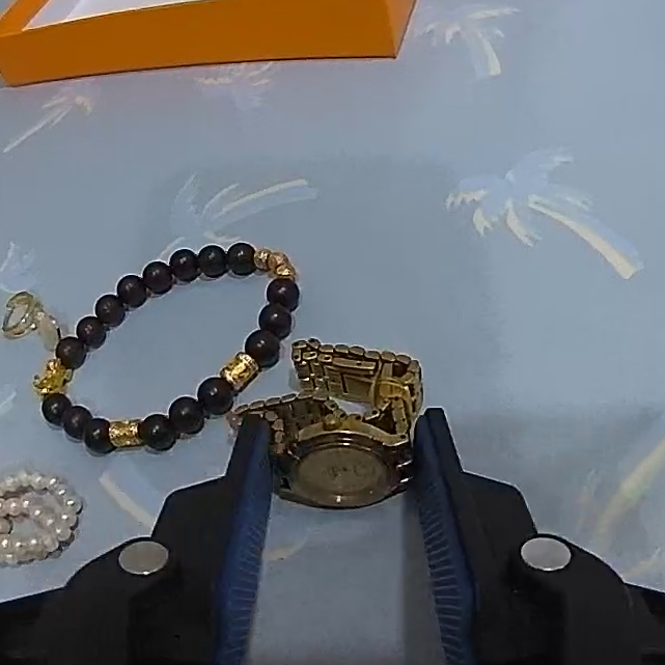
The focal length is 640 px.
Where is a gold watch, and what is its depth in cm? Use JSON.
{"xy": [337, 458], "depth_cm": 11.9}
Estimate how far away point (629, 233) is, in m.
0.152
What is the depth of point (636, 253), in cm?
14.8
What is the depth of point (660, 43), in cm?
19.9
